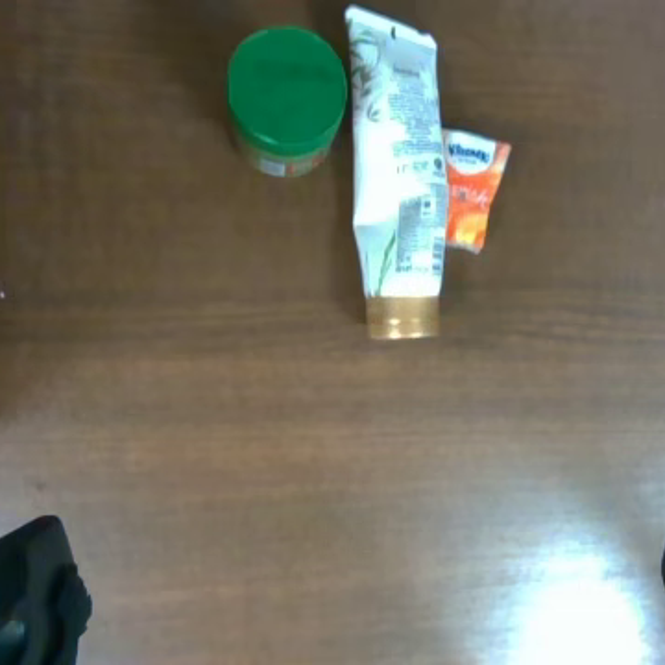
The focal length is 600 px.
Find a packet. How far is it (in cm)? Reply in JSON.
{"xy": [475, 156], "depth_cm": 40.7}
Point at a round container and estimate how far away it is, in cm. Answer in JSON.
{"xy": [287, 72], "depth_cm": 32.9}
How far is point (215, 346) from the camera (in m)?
0.409
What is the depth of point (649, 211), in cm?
45.8
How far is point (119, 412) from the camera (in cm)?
40.0
